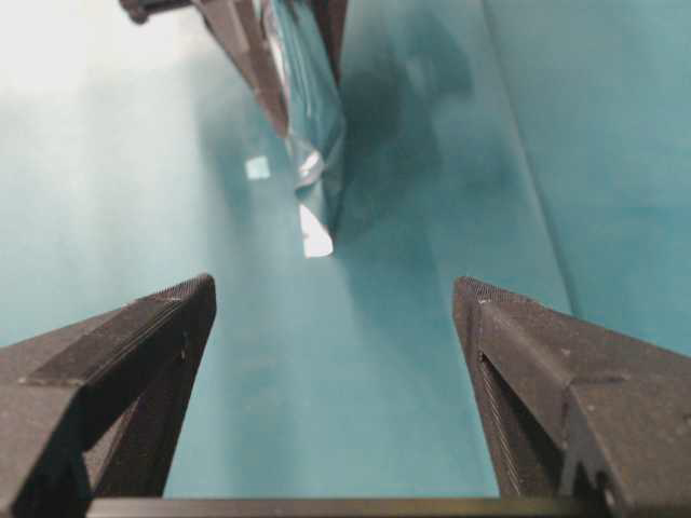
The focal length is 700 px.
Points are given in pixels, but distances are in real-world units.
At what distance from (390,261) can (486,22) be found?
0.169 meters

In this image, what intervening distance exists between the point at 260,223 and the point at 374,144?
8.1 centimetres

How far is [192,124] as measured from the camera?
41.5 cm

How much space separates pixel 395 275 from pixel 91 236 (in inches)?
6.74

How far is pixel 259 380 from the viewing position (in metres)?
0.365

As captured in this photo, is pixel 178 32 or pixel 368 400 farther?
pixel 178 32

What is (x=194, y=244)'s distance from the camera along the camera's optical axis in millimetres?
390

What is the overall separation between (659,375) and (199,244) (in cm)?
32.4

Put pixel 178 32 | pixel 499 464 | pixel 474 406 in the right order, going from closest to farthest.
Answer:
pixel 499 464, pixel 474 406, pixel 178 32

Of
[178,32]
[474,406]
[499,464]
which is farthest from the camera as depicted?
[178,32]

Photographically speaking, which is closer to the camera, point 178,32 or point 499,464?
point 499,464

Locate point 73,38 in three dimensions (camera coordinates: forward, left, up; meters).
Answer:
(0.436, 0.166, 0.144)

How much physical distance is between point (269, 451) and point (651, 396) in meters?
0.289

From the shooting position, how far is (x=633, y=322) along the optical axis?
372 mm

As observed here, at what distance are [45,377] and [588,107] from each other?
0.385 meters

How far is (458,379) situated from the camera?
36.4 centimetres

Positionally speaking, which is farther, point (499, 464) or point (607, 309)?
point (607, 309)

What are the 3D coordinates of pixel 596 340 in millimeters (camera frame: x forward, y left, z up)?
(105, -38, -11)

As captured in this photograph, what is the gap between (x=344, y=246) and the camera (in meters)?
0.389

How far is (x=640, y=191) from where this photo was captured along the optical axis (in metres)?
0.396

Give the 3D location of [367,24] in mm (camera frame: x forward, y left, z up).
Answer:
(435, -17, 152)

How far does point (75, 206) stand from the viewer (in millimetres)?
399

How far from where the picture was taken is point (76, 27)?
0.438m
